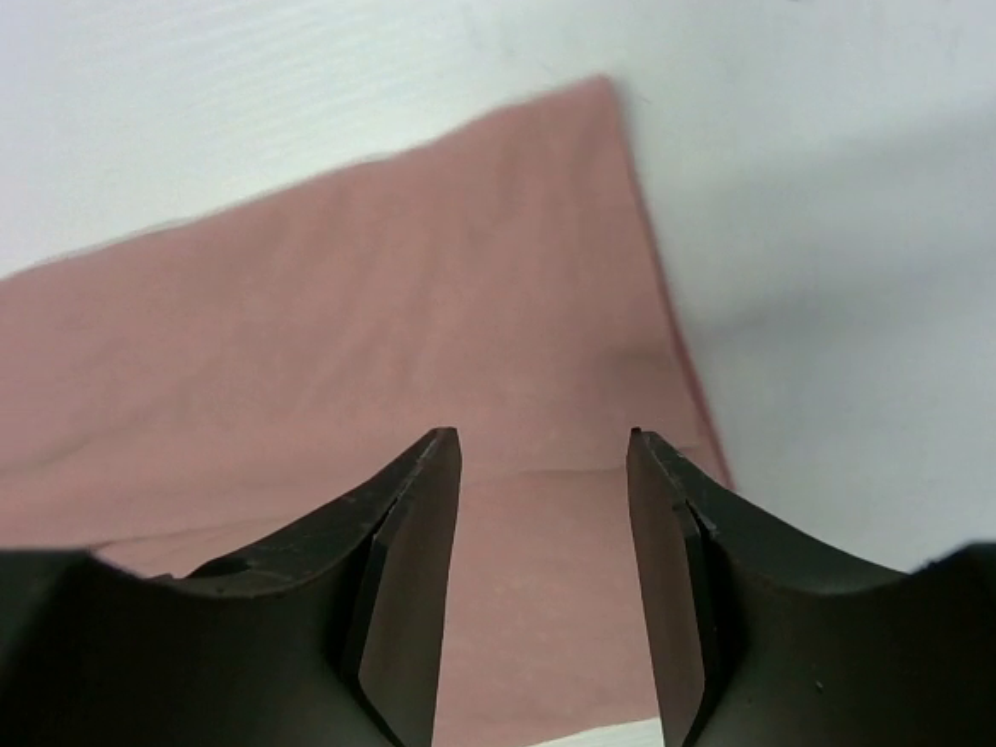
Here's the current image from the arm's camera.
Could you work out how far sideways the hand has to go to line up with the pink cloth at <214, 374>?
Should be 4.8 in left.
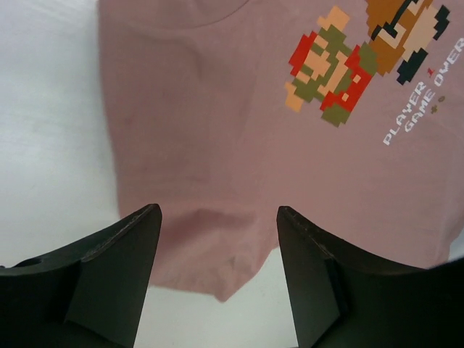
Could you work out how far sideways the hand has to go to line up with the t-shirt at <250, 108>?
Should be 0.9 in right.
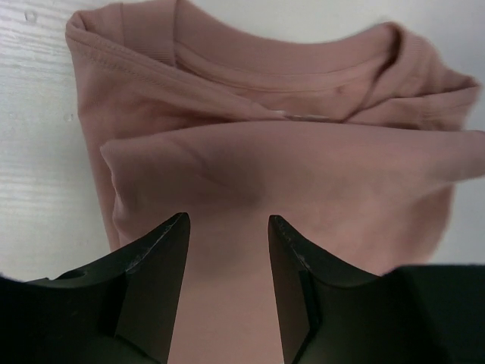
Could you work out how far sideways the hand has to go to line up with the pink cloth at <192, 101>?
Should be 0.8 in left.
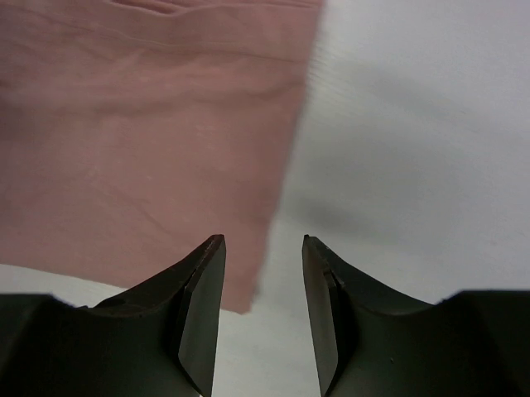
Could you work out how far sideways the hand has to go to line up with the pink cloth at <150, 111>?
Should be 2.7 in left.
